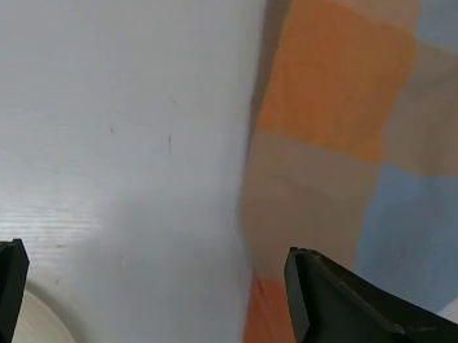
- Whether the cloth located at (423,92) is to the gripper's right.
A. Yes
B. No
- A
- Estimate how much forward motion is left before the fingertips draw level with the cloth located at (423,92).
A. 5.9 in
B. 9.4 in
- B
